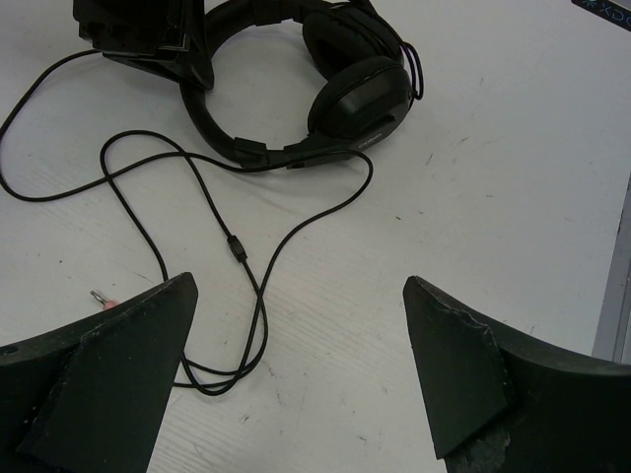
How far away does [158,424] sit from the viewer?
0.381 ft

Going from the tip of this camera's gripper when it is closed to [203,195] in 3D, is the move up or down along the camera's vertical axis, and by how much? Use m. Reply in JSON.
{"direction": "up", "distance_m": 0.055}

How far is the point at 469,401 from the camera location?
0.09 meters

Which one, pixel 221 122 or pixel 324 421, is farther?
pixel 221 122

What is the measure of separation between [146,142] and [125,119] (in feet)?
0.10

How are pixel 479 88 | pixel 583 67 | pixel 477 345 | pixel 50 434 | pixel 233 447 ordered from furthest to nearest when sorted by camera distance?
1. pixel 583 67
2. pixel 479 88
3. pixel 233 447
4. pixel 477 345
5. pixel 50 434

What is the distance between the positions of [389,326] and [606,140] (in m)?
0.31

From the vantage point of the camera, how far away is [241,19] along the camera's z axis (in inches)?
13.36

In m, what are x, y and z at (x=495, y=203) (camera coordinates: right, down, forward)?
(0.162, -0.035, 0.347)

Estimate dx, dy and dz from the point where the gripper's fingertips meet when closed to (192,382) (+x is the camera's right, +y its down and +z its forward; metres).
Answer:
(-0.078, 0.080, 0.115)

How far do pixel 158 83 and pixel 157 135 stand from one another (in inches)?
2.20

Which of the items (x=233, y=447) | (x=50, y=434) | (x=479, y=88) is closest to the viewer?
(x=50, y=434)

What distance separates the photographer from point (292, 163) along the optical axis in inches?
11.54

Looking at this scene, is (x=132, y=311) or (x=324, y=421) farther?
(x=324, y=421)

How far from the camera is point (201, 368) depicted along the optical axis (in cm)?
27.1

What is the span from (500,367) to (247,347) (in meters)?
0.22

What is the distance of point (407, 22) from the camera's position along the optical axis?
1.331 ft

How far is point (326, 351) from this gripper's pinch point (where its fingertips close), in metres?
0.15

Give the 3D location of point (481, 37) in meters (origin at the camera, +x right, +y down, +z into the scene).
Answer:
(0.179, -0.221, 0.413)

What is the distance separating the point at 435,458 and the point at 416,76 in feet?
1.12

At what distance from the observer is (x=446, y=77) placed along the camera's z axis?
38.8 centimetres

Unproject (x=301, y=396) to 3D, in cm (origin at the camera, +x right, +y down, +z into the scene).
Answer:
(-1.0, 11.1, 27.6)

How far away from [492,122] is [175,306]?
1.179ft

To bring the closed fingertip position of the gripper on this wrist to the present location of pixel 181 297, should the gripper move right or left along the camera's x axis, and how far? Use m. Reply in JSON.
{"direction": "left", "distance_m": 0.041}

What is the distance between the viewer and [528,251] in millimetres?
335

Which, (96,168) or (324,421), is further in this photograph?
(96,168)

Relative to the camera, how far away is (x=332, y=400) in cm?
27.7
